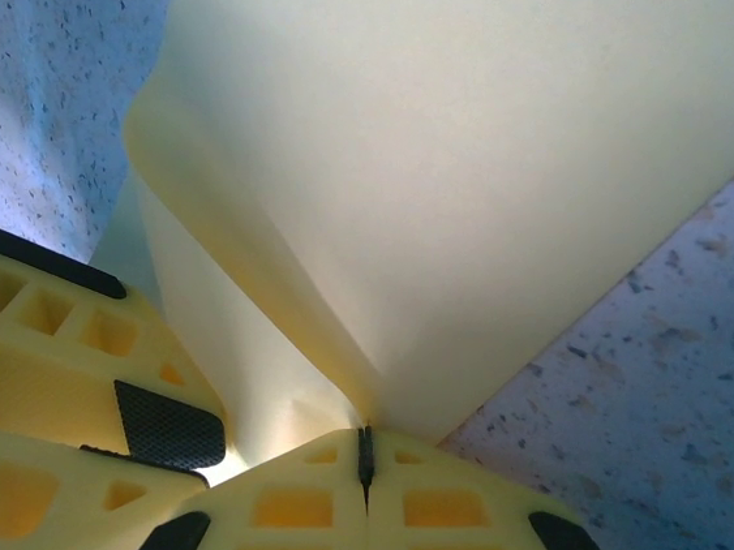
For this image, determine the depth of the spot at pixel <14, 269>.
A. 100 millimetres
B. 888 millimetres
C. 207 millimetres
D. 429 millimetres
A

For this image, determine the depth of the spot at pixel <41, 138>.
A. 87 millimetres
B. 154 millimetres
B

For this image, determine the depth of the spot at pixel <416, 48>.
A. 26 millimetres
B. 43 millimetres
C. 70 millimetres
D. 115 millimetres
C

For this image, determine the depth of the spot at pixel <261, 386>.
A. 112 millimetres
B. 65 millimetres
A

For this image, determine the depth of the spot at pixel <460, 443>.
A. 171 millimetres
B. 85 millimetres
B

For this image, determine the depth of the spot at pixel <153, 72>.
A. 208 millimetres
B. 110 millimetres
B

